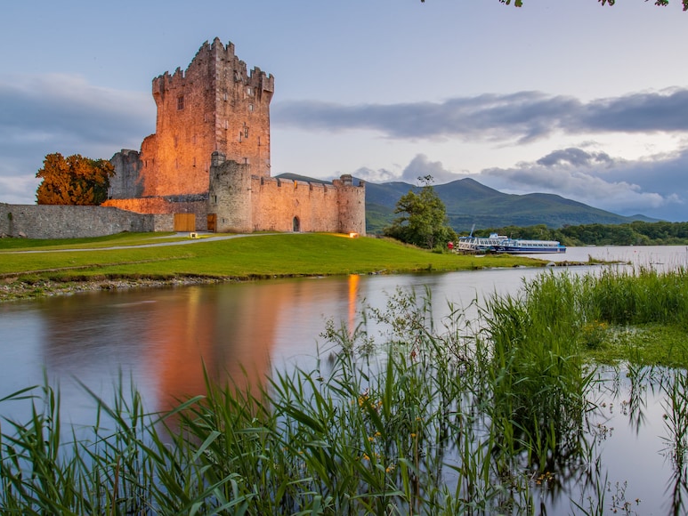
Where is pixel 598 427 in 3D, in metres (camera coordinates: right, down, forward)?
(2.62, 1.74, 5.53)

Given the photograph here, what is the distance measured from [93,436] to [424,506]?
3.78 metres

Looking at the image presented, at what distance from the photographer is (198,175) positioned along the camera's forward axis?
52.3 meters

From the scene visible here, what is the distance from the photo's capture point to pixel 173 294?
20847 millimetres

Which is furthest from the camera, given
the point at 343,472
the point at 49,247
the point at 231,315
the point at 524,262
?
the point at 524,262

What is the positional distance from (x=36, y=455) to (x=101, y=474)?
1.38 metres

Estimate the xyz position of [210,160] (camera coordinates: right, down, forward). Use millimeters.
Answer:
(-11741, -8653, 50677)

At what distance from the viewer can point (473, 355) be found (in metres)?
7.65

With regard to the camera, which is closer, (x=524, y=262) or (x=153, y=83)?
(x=524, y=262)

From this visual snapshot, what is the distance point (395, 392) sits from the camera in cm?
503

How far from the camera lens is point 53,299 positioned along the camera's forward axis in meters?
18.7

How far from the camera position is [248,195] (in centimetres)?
4756

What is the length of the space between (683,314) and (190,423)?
31.8ft

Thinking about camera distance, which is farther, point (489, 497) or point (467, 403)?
point (467, 403)

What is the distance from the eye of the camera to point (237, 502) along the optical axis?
2908 millimetres

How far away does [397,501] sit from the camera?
13.3ft

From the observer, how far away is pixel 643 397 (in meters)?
6.34

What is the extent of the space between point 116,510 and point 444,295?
16966 millimetres

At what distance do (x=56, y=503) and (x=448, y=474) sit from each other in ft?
9.61

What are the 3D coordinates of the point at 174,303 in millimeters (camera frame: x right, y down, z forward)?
(-5381, 1461, 18319)

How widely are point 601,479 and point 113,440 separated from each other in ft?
15.2

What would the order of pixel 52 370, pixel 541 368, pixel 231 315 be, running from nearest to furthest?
pixel 541 368, pixel 52 370, pixel 231 315

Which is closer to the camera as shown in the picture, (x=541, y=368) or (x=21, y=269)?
(x=541, y=368)
